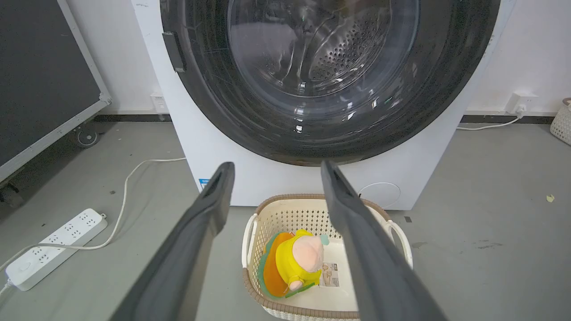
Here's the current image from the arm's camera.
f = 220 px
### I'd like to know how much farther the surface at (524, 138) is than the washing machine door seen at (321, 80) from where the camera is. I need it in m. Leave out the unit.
0.456

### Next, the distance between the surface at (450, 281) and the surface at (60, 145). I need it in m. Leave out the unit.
1.604

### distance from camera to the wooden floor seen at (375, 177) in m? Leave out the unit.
not found

